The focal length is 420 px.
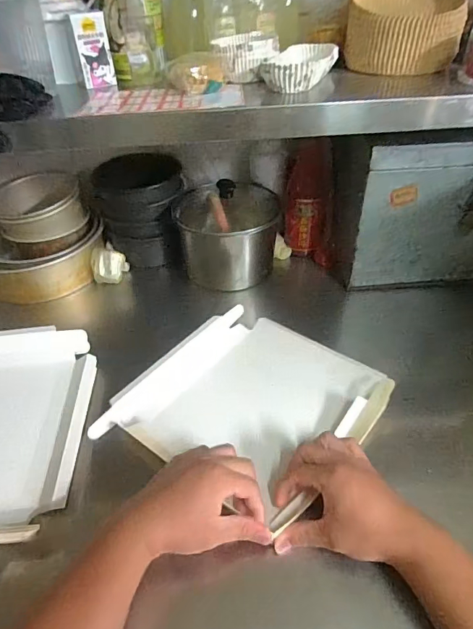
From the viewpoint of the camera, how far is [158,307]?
0.840m

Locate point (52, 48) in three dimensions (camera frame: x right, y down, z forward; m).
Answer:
(-0.254, -0.366, 0.583)

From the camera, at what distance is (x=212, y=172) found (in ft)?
2.662

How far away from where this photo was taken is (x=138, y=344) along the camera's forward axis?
844mm

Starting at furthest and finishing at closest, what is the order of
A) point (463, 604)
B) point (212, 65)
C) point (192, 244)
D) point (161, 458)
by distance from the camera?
1. point (192, 244)
2. point (212, 65)
3. point (161, 458)
4. point (463, 604)

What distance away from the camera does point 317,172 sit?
2.469 ft

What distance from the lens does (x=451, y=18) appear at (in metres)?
0.556

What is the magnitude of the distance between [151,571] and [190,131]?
699 mm

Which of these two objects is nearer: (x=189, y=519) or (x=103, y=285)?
(x=189, y=519)

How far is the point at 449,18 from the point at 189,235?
46.5cm

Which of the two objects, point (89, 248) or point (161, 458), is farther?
point (89, 248)

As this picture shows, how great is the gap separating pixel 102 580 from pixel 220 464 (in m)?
0.145

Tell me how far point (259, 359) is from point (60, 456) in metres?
0.296

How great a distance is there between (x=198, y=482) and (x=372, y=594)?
0.193 metres

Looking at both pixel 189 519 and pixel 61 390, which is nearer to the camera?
pixel 189 519

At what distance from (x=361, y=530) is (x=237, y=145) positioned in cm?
65.1

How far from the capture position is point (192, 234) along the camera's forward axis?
2.392 feet

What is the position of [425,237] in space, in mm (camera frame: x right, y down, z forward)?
(302, -124, 688)

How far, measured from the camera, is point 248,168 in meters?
0.794

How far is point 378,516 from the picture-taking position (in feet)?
1.275

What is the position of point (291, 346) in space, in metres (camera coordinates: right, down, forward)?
(0.082, 0.048, 0.638)

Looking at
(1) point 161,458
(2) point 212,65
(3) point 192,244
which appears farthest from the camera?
(3) point 192,244

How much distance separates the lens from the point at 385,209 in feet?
2.122
